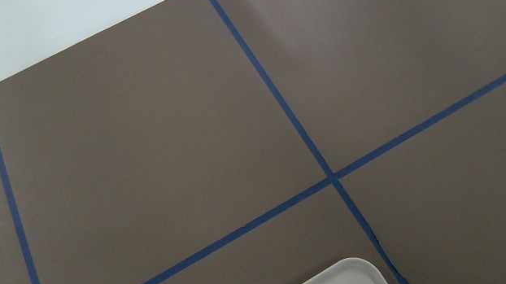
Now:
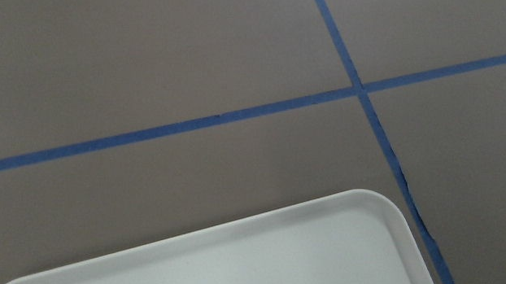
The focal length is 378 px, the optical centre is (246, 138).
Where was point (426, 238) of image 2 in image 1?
[399, 278]
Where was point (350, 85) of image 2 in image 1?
[325, 176]
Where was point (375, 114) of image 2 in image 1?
[347, 194]
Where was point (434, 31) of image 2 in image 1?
[377, 114]
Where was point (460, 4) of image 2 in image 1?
[394, 83]
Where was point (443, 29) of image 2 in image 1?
[384, 110]
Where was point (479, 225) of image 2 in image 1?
[434, 259]
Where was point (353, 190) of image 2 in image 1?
[342, 258]
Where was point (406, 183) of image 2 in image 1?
[378, 241]
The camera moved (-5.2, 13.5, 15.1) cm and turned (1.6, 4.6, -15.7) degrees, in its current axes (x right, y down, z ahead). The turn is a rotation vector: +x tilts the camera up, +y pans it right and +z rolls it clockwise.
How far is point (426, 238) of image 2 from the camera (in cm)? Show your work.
Same point in image 1: (399, 278)
Lens distortion: small
Corrected for the turn = (399, 278) rotated by (-1.6, -4.6, 15.7) degrees = (323, 318)
Disparity in x = 323 - 426 = -103 px
Pixels from centre = 323 - 246 = 77 px
Depth = (focal length * move right - pixels from centre * move ahead) / disparity = (378 * (-5.2) - 77 * 15.1) / (-103) = (-1965.6 - 1162.7) / (-103) = -3128.3 / (-103) = 30.4 cm
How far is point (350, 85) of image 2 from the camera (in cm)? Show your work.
Same point in image 1: (325, 176)
Lens distortion: small
Corrected for the turn = (325, 176) rotated by (-1.6, -4.6, 15.7) degrees = (280, 202)
Disparity in y = 202 - 85 = 117 px
Pixels from centre = 202 - 138 = 64 px
Depth = (focal length * move down - pixels from centre * move ahead) / disparity = (378 * 13.5 - 64 * 15.1) / 117 = (5103 - 966.4) / 117 = 4136.6 / 117 = 35.4 cm
